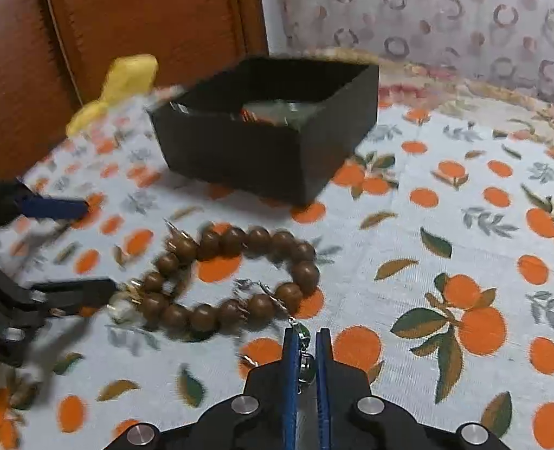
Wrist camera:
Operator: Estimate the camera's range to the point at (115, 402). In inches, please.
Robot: It's 5.1 inches away.
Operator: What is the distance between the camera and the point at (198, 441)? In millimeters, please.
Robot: I'd estimate 61 millimeters.
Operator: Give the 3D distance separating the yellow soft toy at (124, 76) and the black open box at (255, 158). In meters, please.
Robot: approx 0.535 meters
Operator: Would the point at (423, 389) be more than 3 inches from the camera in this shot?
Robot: yes
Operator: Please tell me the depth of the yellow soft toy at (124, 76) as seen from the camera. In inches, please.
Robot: Its depth is about 22.3 inches.
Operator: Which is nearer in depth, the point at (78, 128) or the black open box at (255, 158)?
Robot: Looks like the black open box at (255, 158).
